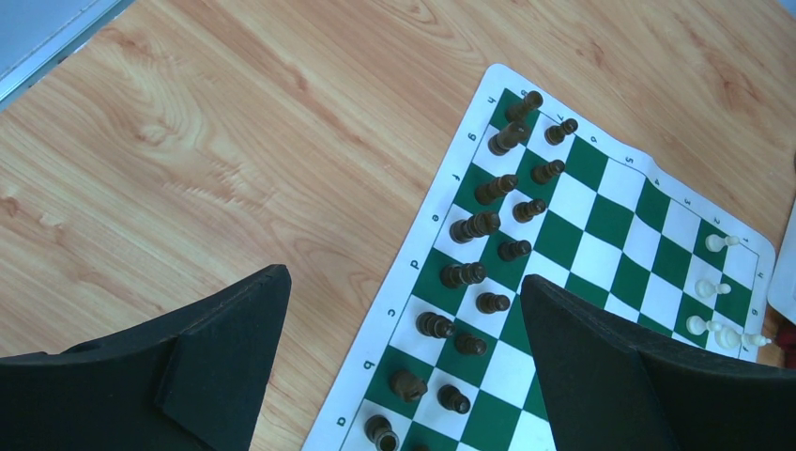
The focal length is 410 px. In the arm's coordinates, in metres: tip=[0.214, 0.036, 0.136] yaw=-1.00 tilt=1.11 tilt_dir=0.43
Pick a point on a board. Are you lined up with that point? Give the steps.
Board: pixel (625, 225)
Where the gripper would land if lowered vertically: (351, 297)
Error right in the picture: about 0.227 m
Error up in the picture: about 0.068 m
Picture right, in the arm's axes = (cos(yaw), sin(yaw)) = (cos(-1.00), sin(-1.00)) = (0.540, -0.841)
Picture up, in the arm's axes = (-sin(yaw), cos(yaw)) = (0.841, 0.540)
Move = error right * picture right + error up * picture up = 0.227 * (0.540, -0.841) + 0.068 * (0.841, 0.540) = (0.180, -0.154) m
Target = tip + move = (0.214, 0.036) + (0.180, -0.154) = (0.394, -0.118) m
Distance to move = sqrt(0.180^2 + (-0.154)^2) = 0.237 m
Lined up (within 0.02 m)? 0.237 >= 0.02, so no
